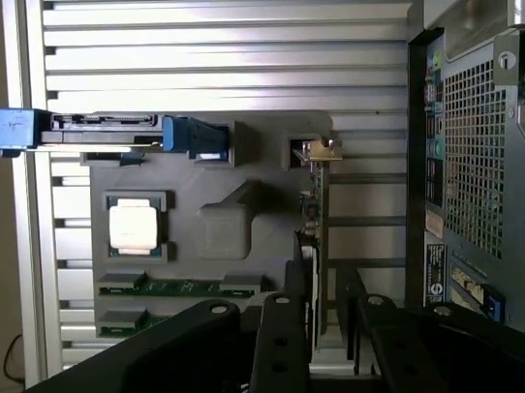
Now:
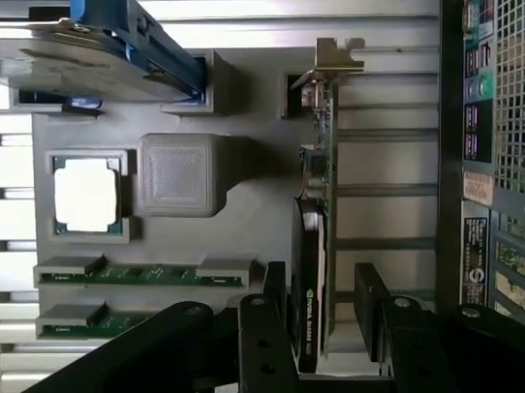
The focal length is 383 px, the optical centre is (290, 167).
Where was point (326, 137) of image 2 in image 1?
[319, 192]
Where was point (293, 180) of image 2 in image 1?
[294, 215]
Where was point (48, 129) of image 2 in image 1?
[102, 174]
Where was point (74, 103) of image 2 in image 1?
[124, 155]
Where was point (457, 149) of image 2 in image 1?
[422, 191]
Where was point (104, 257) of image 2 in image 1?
[145, 274]
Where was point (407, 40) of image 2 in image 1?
[383, 104]
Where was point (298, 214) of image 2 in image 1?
[298, 246]
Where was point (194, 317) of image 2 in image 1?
on the gripper
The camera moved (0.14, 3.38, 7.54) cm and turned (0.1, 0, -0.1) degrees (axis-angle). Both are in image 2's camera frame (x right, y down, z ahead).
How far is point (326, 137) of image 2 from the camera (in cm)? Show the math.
Same point in image 1: (319, 192)
Lens distortion: small
With the camera's turn undone = (319, 192) rotated by (-0.1, 0, 0.1) degrees = (319, 193)
Disparity in y = 193 - 137 = 56 px
Pixels from centre = 193 - 167 = 26 px
Depth = (focal length * move down - pixels from centre * move ahead) / disparity = (383 * 3.38 - 26 * 7.54) / 56 = (1294.54 - 196.04) / 56 = 1098.5 / 56 = 19.6 cm
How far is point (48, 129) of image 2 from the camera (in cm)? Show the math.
Same point in image 1: (102, 174)
Lens distortion: small
With the camera's turn undone = (102, 174) rotated by (-0.1, 0, 0.1) degrees = (102, 174)
Disparity in x = 102 - 48 = 54 px
Pixels from centre = 102 - 290 = -188 px
Depth = (focal length * move right - pixels from centre * move ahead) / disparity = (383 * 0.14 - (-188) * 7.54) / 54 = (53.62 - (-1417.52)) / 54 = 1471.14 / 54 = 27.2 cm
